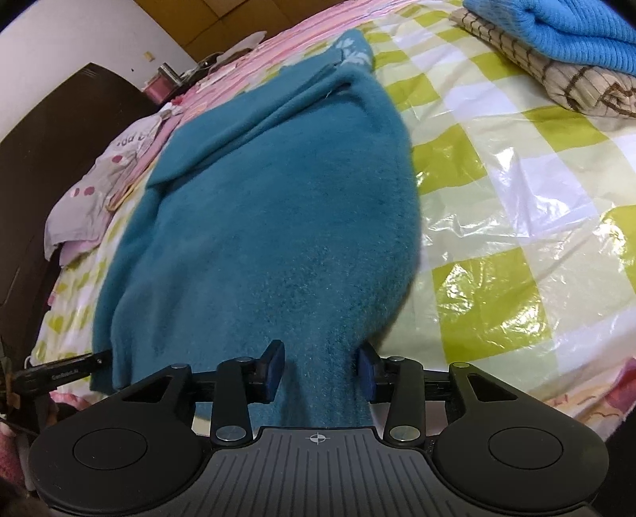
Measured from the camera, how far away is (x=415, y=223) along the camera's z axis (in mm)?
160

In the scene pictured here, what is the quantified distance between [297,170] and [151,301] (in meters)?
0.19

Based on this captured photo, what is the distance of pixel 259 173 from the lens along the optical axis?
28.4 cm

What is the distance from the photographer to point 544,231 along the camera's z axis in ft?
0.42

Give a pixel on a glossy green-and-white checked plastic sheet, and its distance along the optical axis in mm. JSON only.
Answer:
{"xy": [517, 223], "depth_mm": 139}

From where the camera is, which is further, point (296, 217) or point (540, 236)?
point (296, 217)

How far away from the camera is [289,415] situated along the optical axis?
0.481ft

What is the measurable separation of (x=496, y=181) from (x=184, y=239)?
299 mm

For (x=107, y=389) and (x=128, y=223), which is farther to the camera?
(x=128, y=223)

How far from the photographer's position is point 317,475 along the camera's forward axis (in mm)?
44

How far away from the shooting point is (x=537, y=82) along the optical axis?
6.51 inches

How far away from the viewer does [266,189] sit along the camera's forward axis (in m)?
0.26

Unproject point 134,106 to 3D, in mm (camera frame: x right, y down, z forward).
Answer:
(-1003, -910, 1181)

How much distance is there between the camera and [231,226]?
0.839 ft

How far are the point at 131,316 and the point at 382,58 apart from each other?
17.11 inches

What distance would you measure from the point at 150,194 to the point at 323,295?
1.264ft

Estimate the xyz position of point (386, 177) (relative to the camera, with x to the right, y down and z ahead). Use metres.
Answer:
(0.044, -0.063, 0.182)

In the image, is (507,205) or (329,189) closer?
(507,205)
